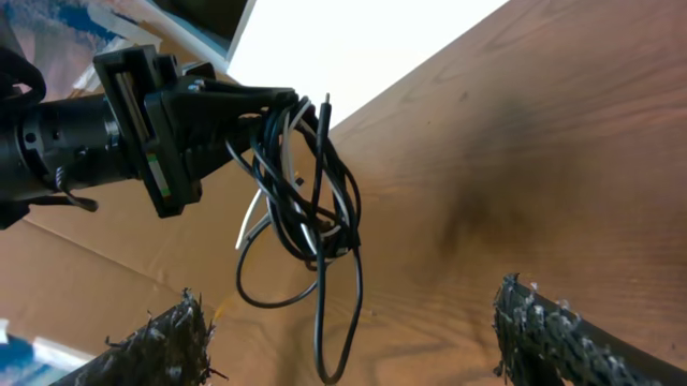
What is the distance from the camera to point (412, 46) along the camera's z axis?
69.1 centimetres

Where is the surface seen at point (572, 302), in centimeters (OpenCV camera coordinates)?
(14.8, 7.1, 21.9)

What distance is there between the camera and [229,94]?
8.06 inches

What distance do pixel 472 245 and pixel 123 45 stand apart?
3.402 feet

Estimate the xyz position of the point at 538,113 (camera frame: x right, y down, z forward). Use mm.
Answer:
(195, -77, 341)

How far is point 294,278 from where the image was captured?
634 millimetres

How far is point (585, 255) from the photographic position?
0.750 feet

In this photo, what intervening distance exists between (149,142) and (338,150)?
0.681 meters

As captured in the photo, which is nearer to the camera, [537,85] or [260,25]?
[537,85]

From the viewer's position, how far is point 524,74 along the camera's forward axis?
0.396 m

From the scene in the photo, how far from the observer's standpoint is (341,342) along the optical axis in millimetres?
404

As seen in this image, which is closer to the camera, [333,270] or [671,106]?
[671,106]

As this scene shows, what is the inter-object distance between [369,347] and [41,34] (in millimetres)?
1063

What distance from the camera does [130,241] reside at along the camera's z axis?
87.5cm

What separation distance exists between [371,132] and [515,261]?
0.497 m

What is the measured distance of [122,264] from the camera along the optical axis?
859 mm

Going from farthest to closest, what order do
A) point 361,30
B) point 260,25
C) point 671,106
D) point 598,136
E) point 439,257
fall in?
point 260,25
point 361,30
point 439,257
point 598,136
point 671,106
